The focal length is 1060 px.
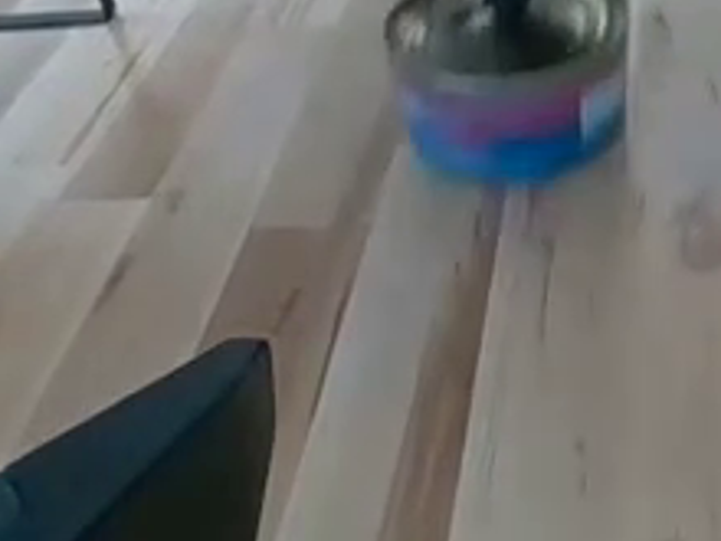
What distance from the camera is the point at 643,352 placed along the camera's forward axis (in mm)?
294

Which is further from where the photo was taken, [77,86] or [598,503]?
[77,86]

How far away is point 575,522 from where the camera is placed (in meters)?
0.259

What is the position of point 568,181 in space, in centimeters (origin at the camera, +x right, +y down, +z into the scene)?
(7.1, -3.0, 35.6)

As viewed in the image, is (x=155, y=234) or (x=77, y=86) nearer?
(x=155, y=234)

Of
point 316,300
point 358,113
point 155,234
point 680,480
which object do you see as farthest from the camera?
point 358,113

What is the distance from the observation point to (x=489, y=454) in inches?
11.06

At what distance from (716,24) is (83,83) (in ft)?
0.887

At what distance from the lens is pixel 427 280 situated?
334mm

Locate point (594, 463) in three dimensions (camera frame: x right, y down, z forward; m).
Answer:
(0.061, 0.049, 0.271)

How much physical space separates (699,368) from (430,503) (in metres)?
0.082

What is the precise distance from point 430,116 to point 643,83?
89mm

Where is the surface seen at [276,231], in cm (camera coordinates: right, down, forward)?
(-2.7, -1.4, 36.8)

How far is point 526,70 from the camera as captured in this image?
0.341 metres

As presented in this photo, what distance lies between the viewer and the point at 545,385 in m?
0.294

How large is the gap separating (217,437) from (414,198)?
0.282 m

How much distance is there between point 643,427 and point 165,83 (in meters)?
0.270

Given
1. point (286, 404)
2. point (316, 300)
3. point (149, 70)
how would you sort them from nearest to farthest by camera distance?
point (286, 404) < point (316, 300) < point (149, 70)

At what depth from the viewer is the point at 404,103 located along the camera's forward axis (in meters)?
0.375

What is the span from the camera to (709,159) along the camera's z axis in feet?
1.146

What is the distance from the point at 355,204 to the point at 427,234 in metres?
0.033

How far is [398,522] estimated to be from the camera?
0.271 m

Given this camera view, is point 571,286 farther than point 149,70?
No
